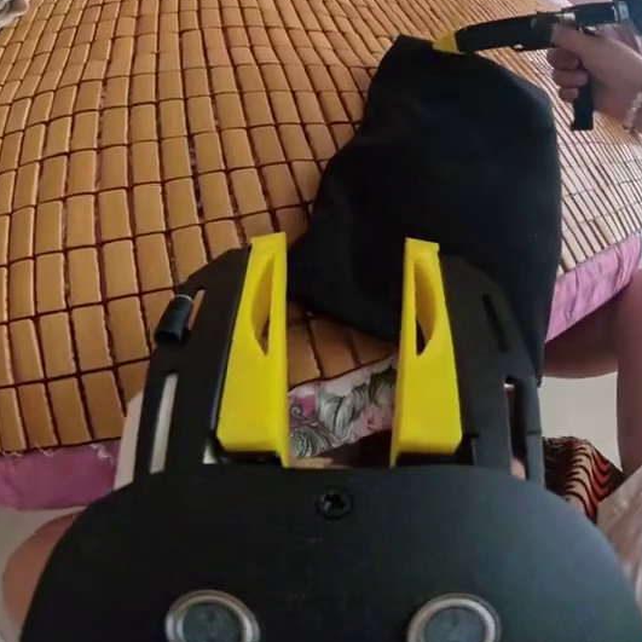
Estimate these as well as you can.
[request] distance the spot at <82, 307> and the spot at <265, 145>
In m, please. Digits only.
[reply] 0.188
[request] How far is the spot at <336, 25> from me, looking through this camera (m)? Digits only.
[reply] 0.329
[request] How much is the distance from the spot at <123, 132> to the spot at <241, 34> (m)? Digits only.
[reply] 0.185
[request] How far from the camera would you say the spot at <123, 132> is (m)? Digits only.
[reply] 0.226
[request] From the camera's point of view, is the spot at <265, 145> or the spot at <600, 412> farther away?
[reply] spot at <600, 412>
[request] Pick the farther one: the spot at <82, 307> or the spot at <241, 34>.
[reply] spot at <241, 34>
